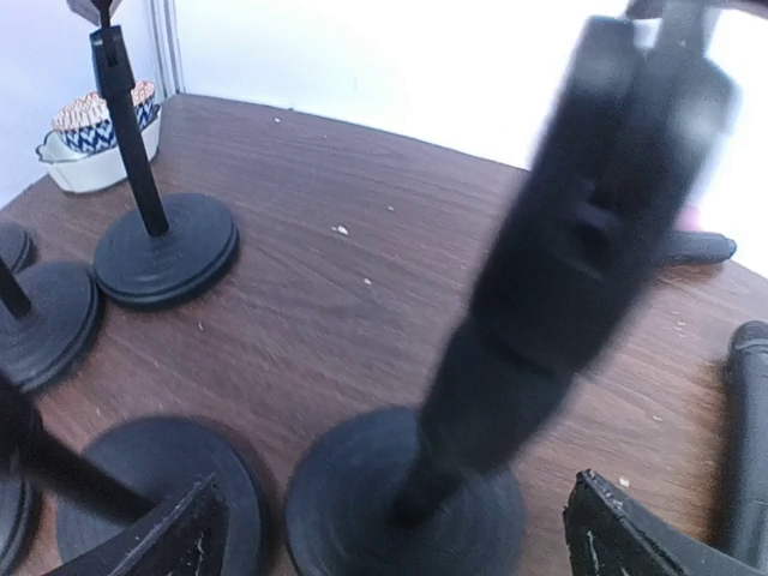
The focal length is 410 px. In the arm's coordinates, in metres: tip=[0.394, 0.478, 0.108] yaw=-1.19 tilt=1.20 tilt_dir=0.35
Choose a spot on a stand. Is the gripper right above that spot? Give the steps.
Stand: at (52, 309)
Going straight down, the gripper lands at: (382, 544)
Gap right in the picture ~ -0.216 m
Gap up in the picture ~ 0.105 m
Picture right, in the arm's axes = (cos(yaw), sin(yaw)) = (cos(-1.19), sin(-1.19)) = (0.372, -0.928)
Picture up, in the arm's axes = (-sin(yaw), cos(yaw)) = (0.928, 0.372)
Move = gap right * picture right + gap up * picture up = -0.216 * (0.372, -0.928) + 0.105 * (0.928, 0.372) = (0.017, 0.240) m
Goal = tip + move = (0.394, 0.478) + (0.017, 0.240) = (0.411, 0.718) m
Distance to move = sqrt(0.017**2 + 0.240**2) = 0.241 m
Lined up (within 0.02 m)? 0.241 >= 0.02, so no
